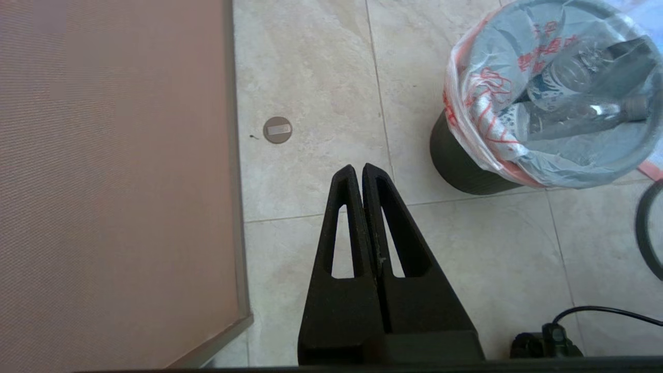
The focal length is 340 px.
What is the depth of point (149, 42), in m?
0.41
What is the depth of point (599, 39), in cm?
44.5
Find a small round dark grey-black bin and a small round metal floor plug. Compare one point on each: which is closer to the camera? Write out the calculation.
Small round dark grey-black bin: pixel (470, 179), depth: about 58.5 cm
Small round metal floor plug: pixel (277, 130), depth: about 70.2 cm
Compare the depths: 58.5 < 70.2
Closer: small round dark grey-black bin
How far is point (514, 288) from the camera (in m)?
0.63
